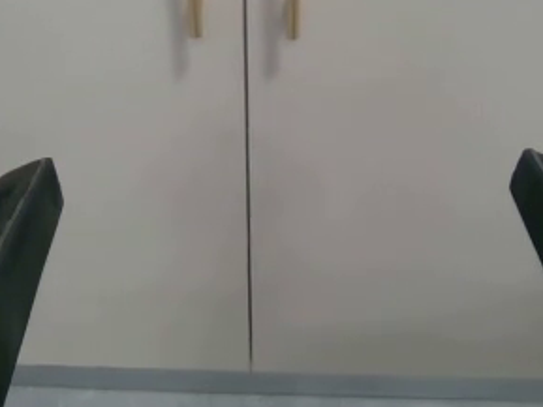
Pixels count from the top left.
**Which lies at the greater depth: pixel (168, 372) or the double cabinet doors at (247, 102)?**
Out of pixel (168, 372) and the double cabinet doors at (247, 102), the one further from the camera is pixel (168, 372).

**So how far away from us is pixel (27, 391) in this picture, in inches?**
Seen from the camera, pixel (27, 391) lies at a depth of 35.1 inches.

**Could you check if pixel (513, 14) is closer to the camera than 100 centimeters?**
Yes.

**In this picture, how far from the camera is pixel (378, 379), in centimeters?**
Looking through the camera, pixel (378, 379) is about 85.4 centimeters away.

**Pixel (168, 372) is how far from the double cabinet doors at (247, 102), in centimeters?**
The distance separating the double cabinet doors at (247, 102) and pixel (168, 372) is roughly 44.6 centimeters.

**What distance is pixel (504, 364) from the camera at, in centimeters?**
Seen from the camera, pixel (504, 364) lies at a depth of 79.4 centimeters.

